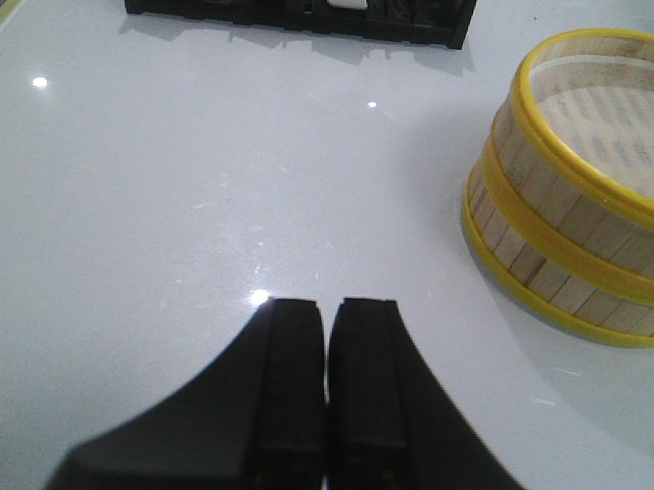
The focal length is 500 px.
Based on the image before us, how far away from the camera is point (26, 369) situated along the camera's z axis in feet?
1.042

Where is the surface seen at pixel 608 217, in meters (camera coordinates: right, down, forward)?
(0.166, -0.003, 0.299)

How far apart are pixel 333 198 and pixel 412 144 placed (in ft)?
0.372

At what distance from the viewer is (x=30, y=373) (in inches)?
12.44

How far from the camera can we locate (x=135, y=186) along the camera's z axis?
421 mm

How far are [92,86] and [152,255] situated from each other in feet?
0.743

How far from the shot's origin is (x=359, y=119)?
51.4 centimetres

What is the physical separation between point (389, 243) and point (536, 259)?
0.113m

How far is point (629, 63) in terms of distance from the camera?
0.385m

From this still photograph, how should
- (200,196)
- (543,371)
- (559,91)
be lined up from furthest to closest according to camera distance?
(200,196) > (559,91) > (543,371)

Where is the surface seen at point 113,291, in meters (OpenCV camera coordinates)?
(-0.152, 0.049, 0.358)

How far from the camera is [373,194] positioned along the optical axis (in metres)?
0.448

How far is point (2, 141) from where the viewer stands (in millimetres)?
441

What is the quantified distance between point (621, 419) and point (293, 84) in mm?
418

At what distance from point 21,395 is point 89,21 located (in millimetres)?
439

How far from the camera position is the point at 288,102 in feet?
1.706

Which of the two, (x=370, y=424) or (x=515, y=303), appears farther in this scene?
(x=515, y=303)

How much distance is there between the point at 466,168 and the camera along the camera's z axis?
18.96 inches

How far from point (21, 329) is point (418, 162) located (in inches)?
13.72

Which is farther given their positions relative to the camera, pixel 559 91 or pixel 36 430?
pixel 559 91

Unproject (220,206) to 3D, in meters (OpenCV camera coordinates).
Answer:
(-0.090, -0.013, 0.418)

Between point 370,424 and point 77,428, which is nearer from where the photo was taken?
point 370,424

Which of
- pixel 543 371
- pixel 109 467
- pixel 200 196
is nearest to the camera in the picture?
pixel 109 467
